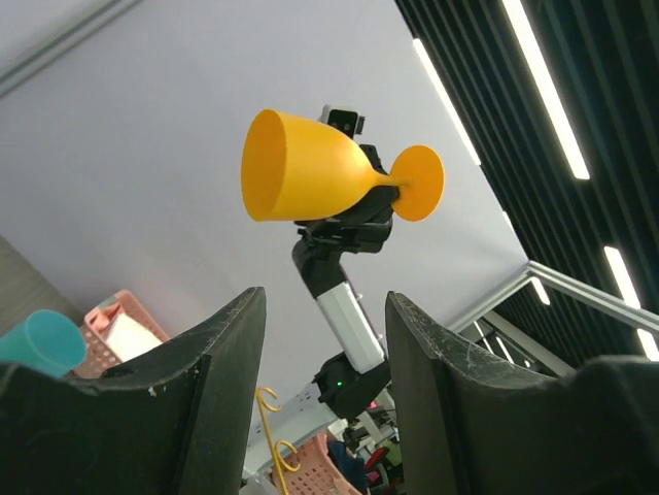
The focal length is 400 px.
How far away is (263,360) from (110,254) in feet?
1.407

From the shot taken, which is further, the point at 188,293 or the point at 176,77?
the point at 188,293

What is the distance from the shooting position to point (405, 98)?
0.911m

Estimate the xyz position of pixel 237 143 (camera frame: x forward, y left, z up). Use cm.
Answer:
(86.5, 19.9, 22.5)

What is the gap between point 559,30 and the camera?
6.499 ft

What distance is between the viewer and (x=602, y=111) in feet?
6.949

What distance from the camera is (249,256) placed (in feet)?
3.058

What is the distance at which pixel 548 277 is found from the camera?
3.252 feet

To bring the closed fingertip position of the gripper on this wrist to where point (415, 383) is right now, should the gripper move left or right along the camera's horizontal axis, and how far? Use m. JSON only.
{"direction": "right", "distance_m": 0.022}

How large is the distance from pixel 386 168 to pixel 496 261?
391 mm

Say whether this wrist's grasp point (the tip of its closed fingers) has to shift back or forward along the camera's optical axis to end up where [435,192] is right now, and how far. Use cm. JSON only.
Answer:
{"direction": "forward", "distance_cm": 24.2}

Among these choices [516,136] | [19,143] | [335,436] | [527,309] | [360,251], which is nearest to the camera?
[360,251]

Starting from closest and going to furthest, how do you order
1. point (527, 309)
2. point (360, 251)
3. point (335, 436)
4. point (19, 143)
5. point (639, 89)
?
point (360, 251), point (19, 143), point (335, 436), point (639, 89), point (527, 309)

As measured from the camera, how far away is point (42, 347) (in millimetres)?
505

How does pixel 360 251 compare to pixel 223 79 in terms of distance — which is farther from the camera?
pixel 223 79

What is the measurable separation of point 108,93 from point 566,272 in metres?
3.524

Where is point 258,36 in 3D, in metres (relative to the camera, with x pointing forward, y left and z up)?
(0.822, 0.146, 0.434)

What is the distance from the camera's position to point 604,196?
7.918 feet

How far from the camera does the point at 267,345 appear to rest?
997mm

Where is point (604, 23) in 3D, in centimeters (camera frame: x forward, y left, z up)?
(186.7, -128.4, 105.3)

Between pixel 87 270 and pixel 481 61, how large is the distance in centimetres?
265.2

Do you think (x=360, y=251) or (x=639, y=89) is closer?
(x=360, y=251)

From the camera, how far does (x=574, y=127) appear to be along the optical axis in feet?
7.463

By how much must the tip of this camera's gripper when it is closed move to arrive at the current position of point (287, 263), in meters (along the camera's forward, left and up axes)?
(0.805, 0.097, -0.017)

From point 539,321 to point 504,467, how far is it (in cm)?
465.6

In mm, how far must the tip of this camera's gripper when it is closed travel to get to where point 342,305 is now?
471

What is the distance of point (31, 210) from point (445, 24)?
2753 millimetres
